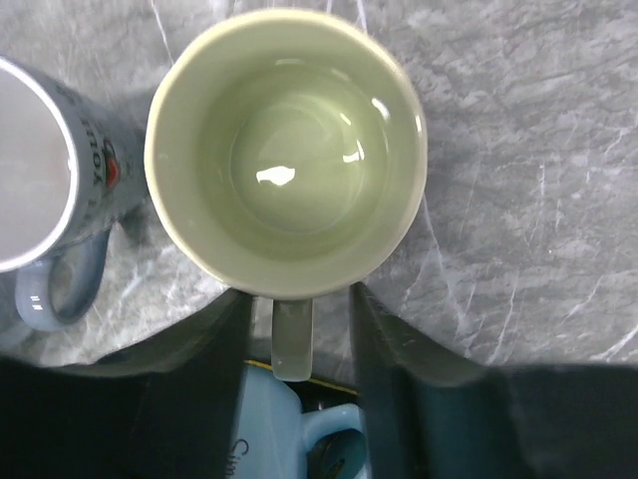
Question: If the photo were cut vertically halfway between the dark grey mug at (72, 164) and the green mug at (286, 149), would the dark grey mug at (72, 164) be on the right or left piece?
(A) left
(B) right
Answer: A

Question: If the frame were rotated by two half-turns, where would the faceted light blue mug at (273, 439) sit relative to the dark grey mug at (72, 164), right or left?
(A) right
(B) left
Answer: A

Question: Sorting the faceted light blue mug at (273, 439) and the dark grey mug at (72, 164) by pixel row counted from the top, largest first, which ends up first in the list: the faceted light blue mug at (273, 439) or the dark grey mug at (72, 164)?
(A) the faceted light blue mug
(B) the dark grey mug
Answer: A

